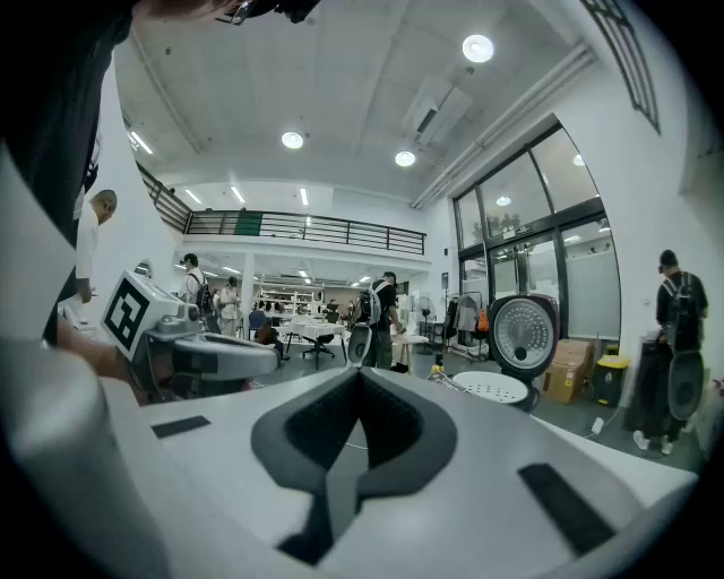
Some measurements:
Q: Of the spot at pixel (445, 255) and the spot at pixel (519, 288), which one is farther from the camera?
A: spot at pixel (445, 255)
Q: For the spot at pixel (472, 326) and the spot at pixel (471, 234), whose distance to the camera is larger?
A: spot at pixel (471, 234)
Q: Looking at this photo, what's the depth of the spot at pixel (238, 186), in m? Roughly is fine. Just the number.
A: 4.4
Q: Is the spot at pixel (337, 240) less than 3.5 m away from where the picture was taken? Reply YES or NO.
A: NO
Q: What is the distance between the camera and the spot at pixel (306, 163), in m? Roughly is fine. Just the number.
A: 4.4
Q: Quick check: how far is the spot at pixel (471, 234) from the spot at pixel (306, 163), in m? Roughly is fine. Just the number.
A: 5.2
